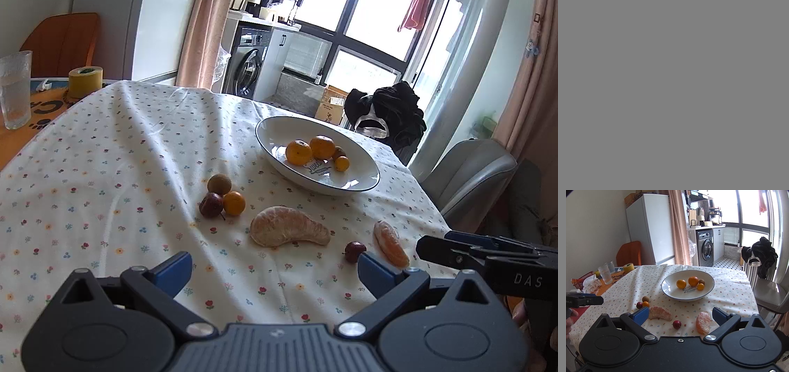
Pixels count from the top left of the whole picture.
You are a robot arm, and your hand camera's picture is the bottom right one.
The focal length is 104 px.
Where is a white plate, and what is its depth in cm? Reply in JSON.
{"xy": [711, 281], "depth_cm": 40.2}
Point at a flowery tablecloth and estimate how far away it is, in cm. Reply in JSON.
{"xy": [730, 288], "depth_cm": 39.4}
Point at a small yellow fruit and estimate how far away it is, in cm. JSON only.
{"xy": [700, 286], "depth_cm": 39.7}
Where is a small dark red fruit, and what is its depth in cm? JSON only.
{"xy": [677, 324], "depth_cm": 26.7}
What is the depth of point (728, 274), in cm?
49.2
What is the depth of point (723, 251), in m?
2.624
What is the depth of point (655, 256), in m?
1.182
